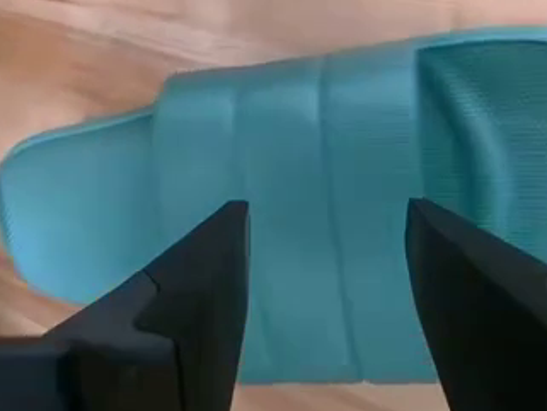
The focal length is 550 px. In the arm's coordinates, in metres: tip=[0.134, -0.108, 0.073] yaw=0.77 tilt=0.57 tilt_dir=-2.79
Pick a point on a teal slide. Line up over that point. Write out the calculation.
Teal slide: pixel (498, 120)
Where the gripper would land: (399, 183)
Error right in the image ≈ 0.019 m
Error up in the image ≈ 0.014 m
Image right, in the arm's axes = (cos(yaw), sin(yaw)) = (cos(0.77), sin(0.77)) = (0.718, 0.696)
Image up, in the arm's axes = (-sin(yaw), cos(yaw)) = (-0.696, 0.718)
Move = error right · image right + error up · image up = 0.019 · (0.718, 0.696) + 0.014 · (-0.696, 0.718) = (0.004, 0.023) m
New position = tip + move = (0.134, -0.108) + (0.004, 0.023) = (0.138, -0.085) m
Distance to move = √(0.004² + 0.023²) = 0.023 m
Already lined up (within 0.02 m)? 0.023 ≥ 0.02, so no
